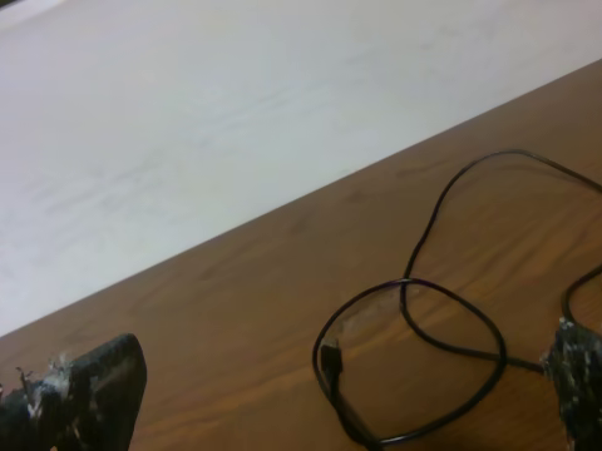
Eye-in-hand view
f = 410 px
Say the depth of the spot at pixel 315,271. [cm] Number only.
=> 44.7
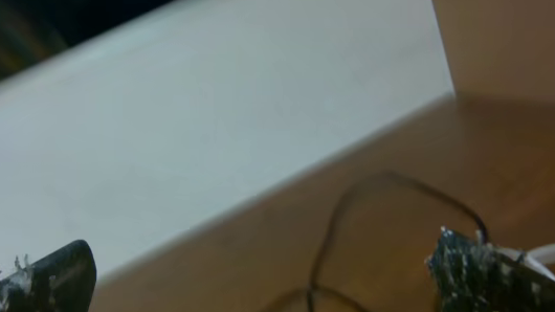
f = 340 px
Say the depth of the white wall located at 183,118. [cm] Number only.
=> 57.1
